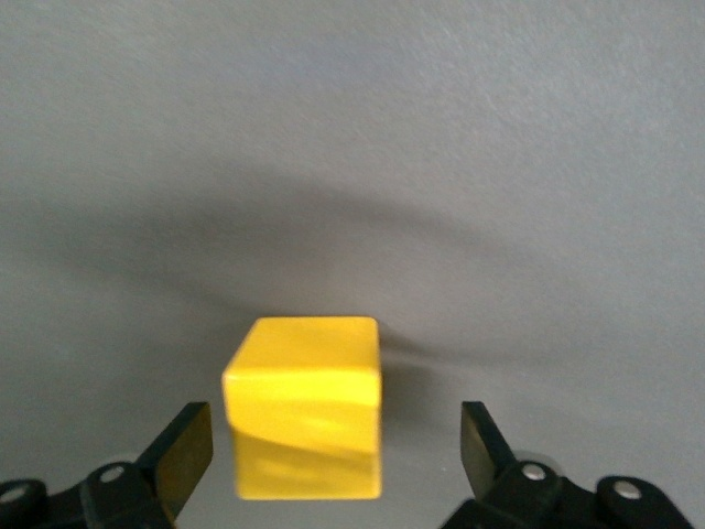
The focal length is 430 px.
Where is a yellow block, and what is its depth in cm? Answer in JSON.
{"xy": [302, 380], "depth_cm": 12.9}
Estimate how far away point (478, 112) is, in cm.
16.2
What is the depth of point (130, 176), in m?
0.167
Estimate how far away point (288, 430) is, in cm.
13.2
